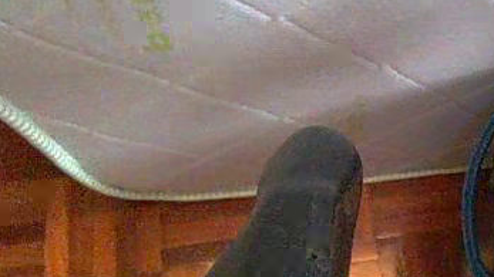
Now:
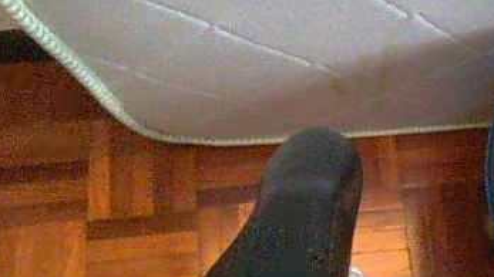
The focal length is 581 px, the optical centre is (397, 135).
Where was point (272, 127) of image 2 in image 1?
[241, 180]
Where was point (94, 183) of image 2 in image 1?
[51, 247]
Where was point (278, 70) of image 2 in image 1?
[244, 124]
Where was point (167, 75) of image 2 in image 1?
[126, 134]
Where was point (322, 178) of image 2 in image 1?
on the gripper
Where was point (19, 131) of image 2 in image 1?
out of view
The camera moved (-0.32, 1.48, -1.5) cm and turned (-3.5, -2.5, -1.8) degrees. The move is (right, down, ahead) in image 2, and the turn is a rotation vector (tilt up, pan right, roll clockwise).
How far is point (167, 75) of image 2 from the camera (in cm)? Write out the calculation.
In image 1: (126, 134)
Lens distortion: small
With the camera's turn undone = (126, 134) rotated by (3.5, 2.5, 1.8) degrees = (156, 91)
Parallax in y = 91 - 75 = 16 px
Pixels from centre = 91 - 135 = -44 px
Depth = (focal length · move down - pixels from centre · move ahead) / parallax = (581 · 1.48 - (-44) · (-1.5)) / 16 = (859.88 - 66) / 16 = 793.88 / 16 = 49.6 cm
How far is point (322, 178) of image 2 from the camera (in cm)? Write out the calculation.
In image 1: it moves with the camera, so can't triangulate
Depth ≈ 8.5 cm
